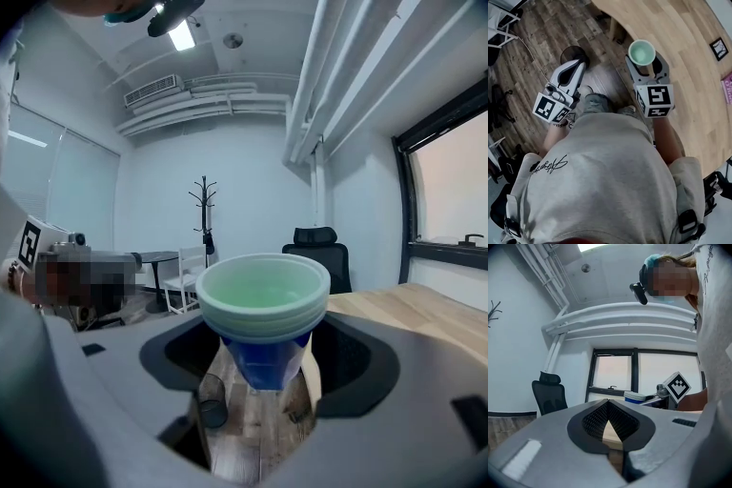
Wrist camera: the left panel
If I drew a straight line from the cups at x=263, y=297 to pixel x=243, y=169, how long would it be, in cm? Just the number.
205.3
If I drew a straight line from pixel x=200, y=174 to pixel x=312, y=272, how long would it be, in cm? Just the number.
222.7
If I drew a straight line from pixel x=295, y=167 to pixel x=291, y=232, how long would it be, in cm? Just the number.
90.0
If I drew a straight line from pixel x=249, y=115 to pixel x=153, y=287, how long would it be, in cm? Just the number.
319.8
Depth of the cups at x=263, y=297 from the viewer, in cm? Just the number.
9.4
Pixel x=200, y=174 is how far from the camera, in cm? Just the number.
193.7
